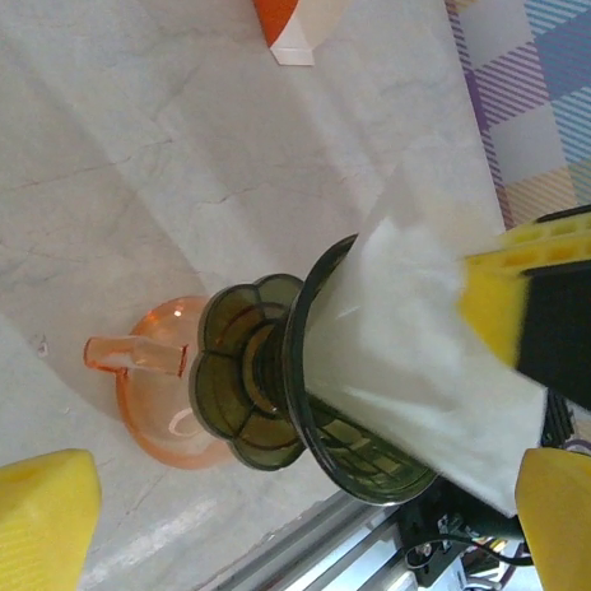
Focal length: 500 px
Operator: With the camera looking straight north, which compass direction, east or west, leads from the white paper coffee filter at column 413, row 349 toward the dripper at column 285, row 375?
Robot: west
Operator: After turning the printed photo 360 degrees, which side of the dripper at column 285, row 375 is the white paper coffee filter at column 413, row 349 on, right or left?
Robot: right
